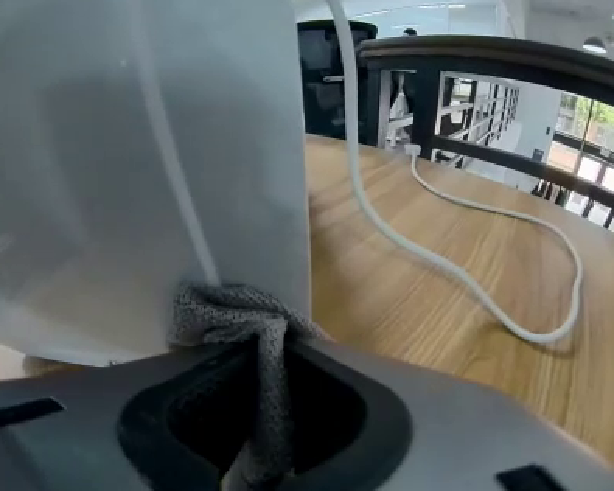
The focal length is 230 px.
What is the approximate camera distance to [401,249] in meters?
0.242

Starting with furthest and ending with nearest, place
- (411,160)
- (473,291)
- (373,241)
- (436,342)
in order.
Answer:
(411,160) > (373,241) > (473,291) > (436,342)

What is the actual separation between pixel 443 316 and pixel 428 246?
0.293 feet

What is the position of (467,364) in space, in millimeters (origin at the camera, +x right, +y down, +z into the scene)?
(114, 85, 146)

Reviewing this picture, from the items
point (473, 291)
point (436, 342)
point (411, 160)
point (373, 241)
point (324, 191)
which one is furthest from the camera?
point (411, 160)

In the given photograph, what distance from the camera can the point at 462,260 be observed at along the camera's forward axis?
0.740ft

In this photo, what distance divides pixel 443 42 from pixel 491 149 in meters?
0.247

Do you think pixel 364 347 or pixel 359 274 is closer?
pixel 364 347

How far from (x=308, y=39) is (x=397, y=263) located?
0.704m

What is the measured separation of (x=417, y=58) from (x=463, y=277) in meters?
0.498

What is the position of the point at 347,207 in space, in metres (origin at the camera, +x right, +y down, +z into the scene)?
(0.055, -0.051, 0.313)

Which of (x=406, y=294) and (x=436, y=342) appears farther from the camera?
(x=406, y=294)

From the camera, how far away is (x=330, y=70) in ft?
1.953

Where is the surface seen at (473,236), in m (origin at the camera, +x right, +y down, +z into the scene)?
(0.196, -0.006, 0.253)

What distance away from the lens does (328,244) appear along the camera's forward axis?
255 mm

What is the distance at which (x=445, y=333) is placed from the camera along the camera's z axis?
0.548 ft

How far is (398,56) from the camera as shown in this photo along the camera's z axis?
0.439 m

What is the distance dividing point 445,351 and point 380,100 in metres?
0.604

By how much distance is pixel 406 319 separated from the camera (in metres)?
0.180

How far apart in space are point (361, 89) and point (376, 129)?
0.160m

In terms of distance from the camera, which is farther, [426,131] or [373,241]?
[426,131]

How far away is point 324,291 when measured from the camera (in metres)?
0.206

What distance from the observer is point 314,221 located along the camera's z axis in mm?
292
